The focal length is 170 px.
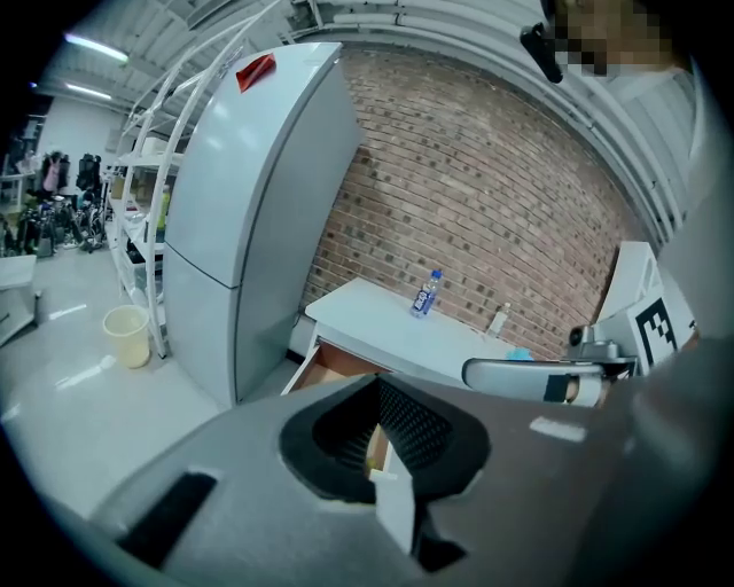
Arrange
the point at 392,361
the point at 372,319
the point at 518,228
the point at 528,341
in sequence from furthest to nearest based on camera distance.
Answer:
the point at 528,341 > the point at 518,228 > the point at 372,319 > the point at 392,361

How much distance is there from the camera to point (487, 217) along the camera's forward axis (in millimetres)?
821

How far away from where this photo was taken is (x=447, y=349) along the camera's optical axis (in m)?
0.530

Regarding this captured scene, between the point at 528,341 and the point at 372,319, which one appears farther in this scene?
the point at 528,341

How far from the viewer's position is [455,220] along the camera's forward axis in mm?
851

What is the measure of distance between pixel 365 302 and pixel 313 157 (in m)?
0.570

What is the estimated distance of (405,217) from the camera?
0.882m

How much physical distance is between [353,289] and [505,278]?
2.870 feet

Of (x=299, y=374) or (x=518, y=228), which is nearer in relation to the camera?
(x=299, y=374)

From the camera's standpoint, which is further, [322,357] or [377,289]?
[377,289]

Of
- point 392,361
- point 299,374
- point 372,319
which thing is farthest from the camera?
point 372,319

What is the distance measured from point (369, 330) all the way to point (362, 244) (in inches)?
24.05

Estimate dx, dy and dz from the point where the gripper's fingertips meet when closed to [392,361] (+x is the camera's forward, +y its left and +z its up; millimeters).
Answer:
(355, -46, -149)

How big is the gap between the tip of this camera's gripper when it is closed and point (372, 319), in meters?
0.416

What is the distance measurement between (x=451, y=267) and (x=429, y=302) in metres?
0.359

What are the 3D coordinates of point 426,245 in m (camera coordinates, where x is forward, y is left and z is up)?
(0.900, -0.284, 0.242)

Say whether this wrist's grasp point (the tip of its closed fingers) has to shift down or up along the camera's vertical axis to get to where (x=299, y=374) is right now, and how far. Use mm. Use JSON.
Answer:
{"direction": "down", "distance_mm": 171}

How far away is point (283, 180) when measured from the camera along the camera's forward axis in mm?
447

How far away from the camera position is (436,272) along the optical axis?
66.0 centimetres

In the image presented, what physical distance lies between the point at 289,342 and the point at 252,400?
44.5 centimetres

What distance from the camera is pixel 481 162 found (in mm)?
754

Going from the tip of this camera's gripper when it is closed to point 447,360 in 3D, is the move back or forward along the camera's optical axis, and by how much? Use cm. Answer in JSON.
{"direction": "forward", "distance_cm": 34.6}

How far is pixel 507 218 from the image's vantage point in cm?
80.4

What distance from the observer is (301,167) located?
48.6cm

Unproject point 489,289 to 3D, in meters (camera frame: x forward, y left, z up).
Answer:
(0.901, -0.674, 0.004)

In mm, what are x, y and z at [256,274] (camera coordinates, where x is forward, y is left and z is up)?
(524, 403, 54)

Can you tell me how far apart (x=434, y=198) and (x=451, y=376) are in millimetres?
855
